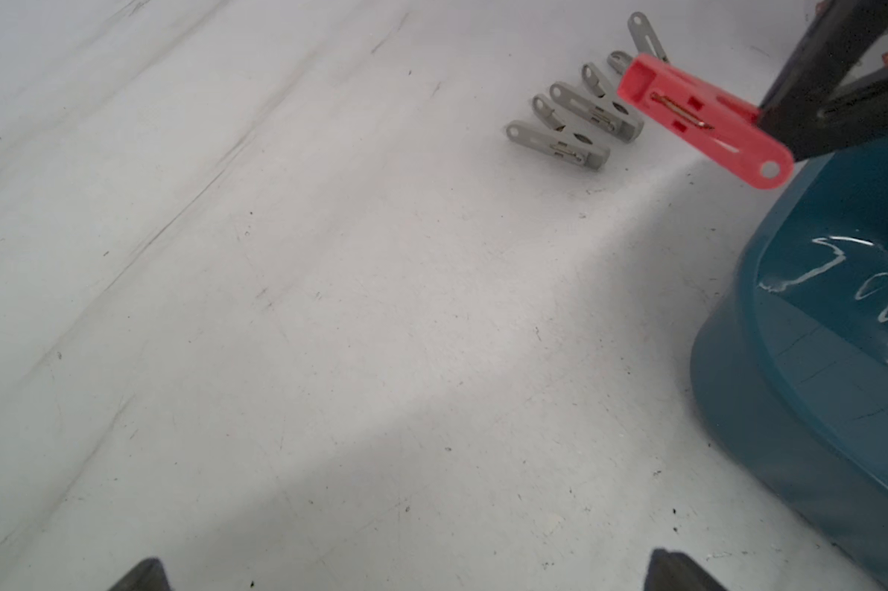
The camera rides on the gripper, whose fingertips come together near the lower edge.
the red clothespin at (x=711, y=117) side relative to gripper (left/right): right
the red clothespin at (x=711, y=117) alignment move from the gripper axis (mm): right: 73, up: 69
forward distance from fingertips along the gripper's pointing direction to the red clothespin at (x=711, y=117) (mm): 60
